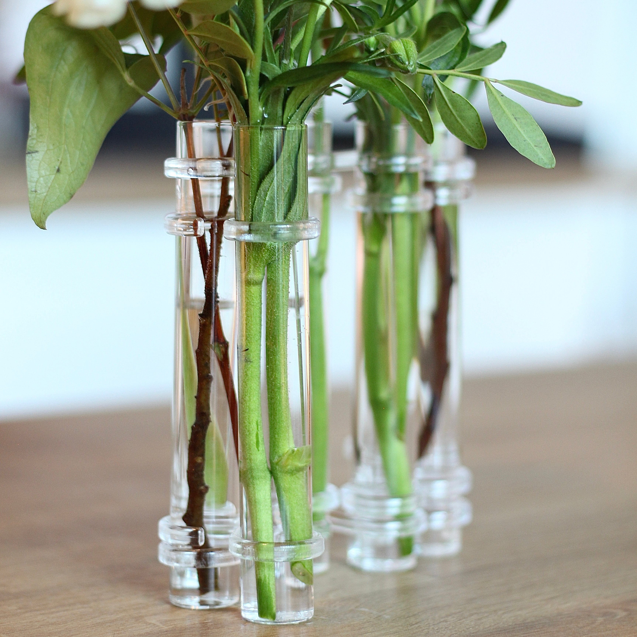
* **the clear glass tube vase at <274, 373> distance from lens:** 56.4 cm
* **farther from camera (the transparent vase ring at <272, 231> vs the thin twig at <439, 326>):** the thin twig
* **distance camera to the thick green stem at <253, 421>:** 56.7 cm
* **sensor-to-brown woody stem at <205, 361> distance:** 58.6 cm
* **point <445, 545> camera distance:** 69.0 cm
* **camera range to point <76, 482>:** 79.9 cm
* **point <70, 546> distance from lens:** 68.9 cm
